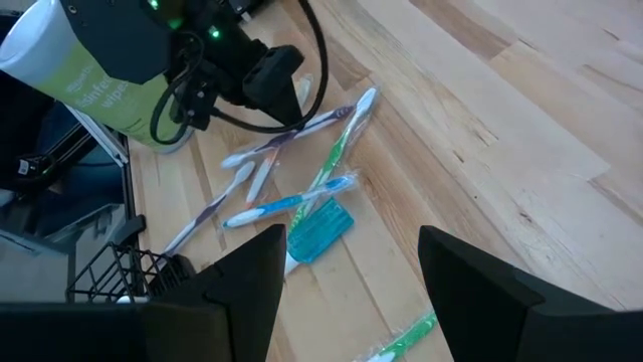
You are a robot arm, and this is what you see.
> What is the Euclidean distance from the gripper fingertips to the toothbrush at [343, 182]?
Approx. 0.219 m
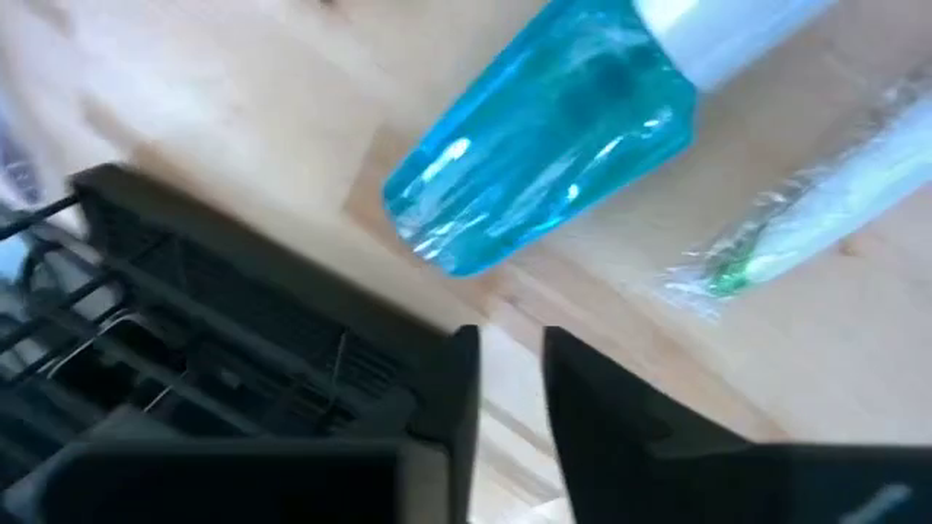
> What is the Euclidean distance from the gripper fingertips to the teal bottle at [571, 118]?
Approx. 0.051 m
